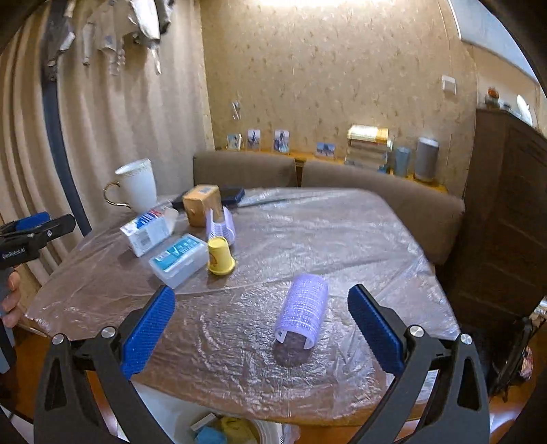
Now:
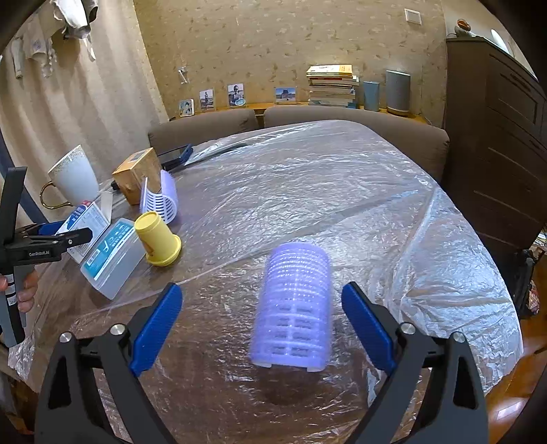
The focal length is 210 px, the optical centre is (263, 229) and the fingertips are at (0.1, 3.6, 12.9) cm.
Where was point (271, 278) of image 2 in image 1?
[293, 291]
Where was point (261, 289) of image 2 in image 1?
[284, 299]
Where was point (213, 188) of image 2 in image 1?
[259, 230]
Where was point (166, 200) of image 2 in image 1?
[227, 231]
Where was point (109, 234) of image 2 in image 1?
[178, 243]
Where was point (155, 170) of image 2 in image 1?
[216, 204]
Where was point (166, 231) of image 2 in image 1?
[228, 252]
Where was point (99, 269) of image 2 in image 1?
[170, 266]
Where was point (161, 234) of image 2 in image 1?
[225, 254]
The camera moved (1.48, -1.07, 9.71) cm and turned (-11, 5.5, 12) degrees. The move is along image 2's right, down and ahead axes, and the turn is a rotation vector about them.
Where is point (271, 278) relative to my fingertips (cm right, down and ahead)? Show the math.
Same point in image 1: (293, 291)
Lens distortion: small
Without the rotation = (293, 291) rotated by (11, -5.5, -12) degrees = (280, 244)
Shift in y = 244 - 278 = -34 px
Pixels from centre = 244 - 229 = 15 px
Depth = (focal length * move down - pixels from centre * move ahead) / shift = (210 * (-1.07) - 15 * 9.71) / (-34) = (-224.7 - 145.65) / (-34) = -370.35 / (-34) = 10.9 cm
Right of the camera = (x - centre x) * depth / focal length = (271 - 263) * 10.9 / 210 = 0.4 cm
Down from the camera = (y - centre y) * depth / focal length = (278 - 229) * 10.9 / 210 = 2.5 cm
Offset = (right, down, depth) - fingertips = (0.4, 2.5, 10.9) - (0.1, 3.6, 12.9) = (0.3, -1.1, -2.0) cm
Between the fingers? maybe
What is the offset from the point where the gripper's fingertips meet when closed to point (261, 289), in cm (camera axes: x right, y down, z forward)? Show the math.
Same point in image 1: (284, 299)
Lens distortion: too large to triangulate
Depth ≈ 14.1 cm
Right of the camera = (x - centre x) * depth / focal length = (261 - 263) * 14.1 / 210 = -0.1 cm
Down from the camera = (y - centre y) * depth / focal length = (289 - 229) * 14.1 / 210 = 4.0 cm
Offset = (right, down, depth) - fingertips = (-0.1, 4.0, 14.1) - (0.1, 3.6, 12.9) = (-0.2, 0.4, 1.2) cm
Between the fingers? maybe
